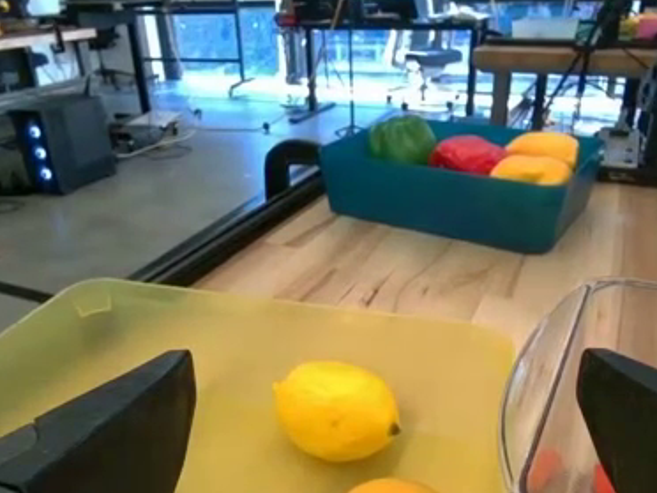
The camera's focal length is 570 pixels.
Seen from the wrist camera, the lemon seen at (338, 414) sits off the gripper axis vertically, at 98 millimetres down.
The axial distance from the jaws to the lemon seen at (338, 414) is 138 millimetres.
